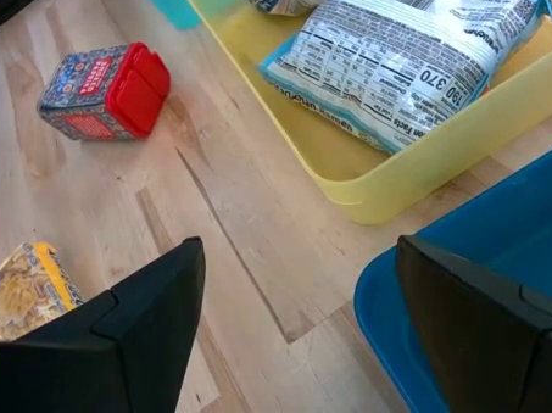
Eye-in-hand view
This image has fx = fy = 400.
### Tell me the along-axis distance from the gripper's tips to the small red spice box at (101, 101).
[a] 0.189 metres [b] 0.387 metres [c] 0.093 metres [d] 0.791 metres
a

### 0.2 metres forward along the gripper axis — would that still leave it short of the blue tray at (530, 229)?
[a] No [b] Yes
a

### Compared with the jaws, is the yellow tray at (373, 183) on the left or the right?
[a] right [b] left
a

### side-to-side offset of the blue tray at (530, 229) from fingertips
[a] 0.107 metres left [b] 0.107 metres right
b

### How far left/right must the TCP travel to sit in line with the small red spice box at (101, 101)?
[a] 0.132 metres right [b] 0.132 metres left
b

### Q: Based on the wrist camera image, which vertical direction must the end effector shift to point directly at the small red spice box at (101, 101)?
[a] up [b] down
a

